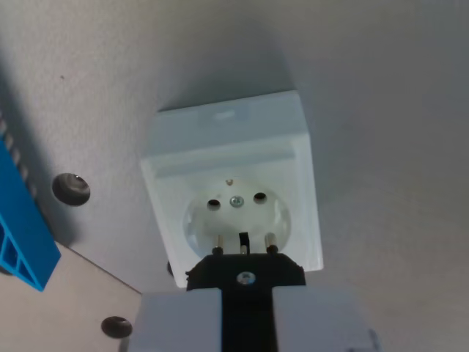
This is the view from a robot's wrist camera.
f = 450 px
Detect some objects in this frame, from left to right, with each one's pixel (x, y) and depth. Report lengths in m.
- blue plastic part: [28, 251], 0.200 m
- white power socket: [225, 170], 0.153 m

